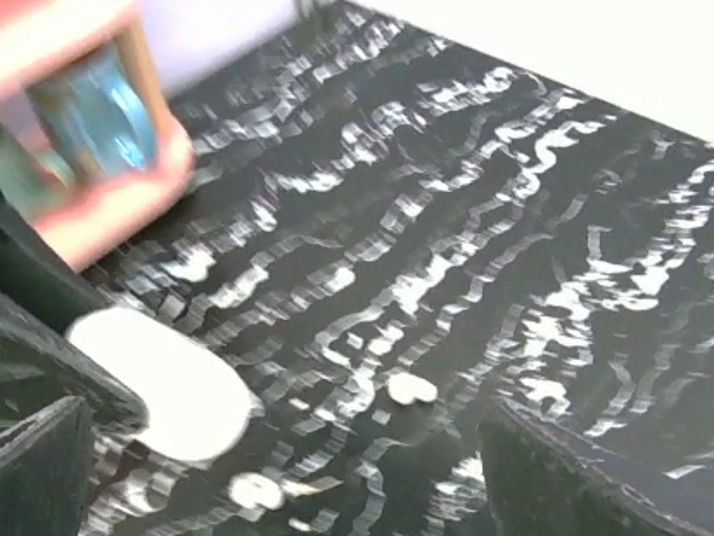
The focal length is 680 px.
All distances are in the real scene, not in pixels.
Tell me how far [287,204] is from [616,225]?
281 mm

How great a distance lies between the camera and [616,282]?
1.786 feet

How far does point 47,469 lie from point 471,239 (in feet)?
1.628

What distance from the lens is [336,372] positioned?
1.633 feet

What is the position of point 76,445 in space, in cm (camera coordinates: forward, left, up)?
(13.2, 5.8, -3.6)

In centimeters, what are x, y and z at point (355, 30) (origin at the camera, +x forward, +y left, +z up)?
(83.0, 0.4, 28.0)

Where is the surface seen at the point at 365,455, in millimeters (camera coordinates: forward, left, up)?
(451, -6, -126)

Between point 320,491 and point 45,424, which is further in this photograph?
point 320,491

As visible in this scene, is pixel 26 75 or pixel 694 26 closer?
pixel 26 75

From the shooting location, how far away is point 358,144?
2.236 feet

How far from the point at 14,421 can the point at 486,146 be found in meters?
0.544

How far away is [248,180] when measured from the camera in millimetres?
655

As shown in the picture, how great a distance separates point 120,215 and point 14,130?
14.7cm

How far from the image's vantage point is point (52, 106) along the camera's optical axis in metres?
0.543

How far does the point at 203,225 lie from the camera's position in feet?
2.019

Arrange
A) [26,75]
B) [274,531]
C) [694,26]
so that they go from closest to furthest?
[274,531]
[26,75]
[694,26]

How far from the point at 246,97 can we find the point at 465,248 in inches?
12.65

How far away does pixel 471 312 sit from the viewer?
1.742ft

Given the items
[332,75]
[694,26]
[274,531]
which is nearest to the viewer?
[274,531]

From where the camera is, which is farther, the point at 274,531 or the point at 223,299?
the point at 223,299

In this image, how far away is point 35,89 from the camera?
533mm

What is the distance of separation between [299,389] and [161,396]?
0.927 ft

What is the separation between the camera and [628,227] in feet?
1.914
